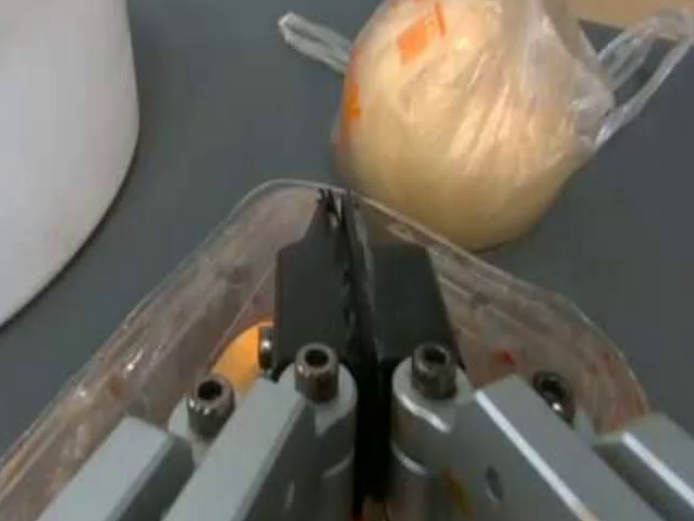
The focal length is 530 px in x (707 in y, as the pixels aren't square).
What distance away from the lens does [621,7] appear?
281 millimetres

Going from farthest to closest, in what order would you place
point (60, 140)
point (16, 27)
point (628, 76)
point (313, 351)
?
1. point (628, 76)
2. point (60, 140)
3. point (16, 27)
4. point (313, 351)

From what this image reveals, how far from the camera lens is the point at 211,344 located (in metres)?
0.172

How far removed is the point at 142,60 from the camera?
0.282 metres

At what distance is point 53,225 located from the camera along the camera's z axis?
18.1cm

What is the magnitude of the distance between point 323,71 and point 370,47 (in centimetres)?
8.6

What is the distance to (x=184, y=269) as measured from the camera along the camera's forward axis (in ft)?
0.613

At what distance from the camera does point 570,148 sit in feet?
0.549

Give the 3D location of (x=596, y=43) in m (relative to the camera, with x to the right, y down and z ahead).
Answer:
(0.114, -0.075, 0.252)

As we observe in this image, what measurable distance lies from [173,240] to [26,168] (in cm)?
5.4

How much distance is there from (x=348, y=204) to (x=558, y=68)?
3.02 inches

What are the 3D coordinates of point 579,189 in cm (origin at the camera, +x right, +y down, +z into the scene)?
(8.2, -2.0, 19.8)

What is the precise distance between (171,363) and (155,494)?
0.332ft

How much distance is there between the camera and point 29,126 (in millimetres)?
159

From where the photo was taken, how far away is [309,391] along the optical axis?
0.299ft

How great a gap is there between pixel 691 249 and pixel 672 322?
0.026m

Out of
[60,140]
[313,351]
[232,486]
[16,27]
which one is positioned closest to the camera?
[232,486]

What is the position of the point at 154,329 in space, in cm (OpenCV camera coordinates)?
(-6.6, 1.7, 17.4)

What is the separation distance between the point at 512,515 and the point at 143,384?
124 millimetres

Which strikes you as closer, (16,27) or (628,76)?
(16,27)

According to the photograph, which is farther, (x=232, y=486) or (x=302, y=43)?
(x=302, y=43)

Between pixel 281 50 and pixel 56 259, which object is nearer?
pixel 56 259

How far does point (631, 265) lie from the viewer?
0.177 meters
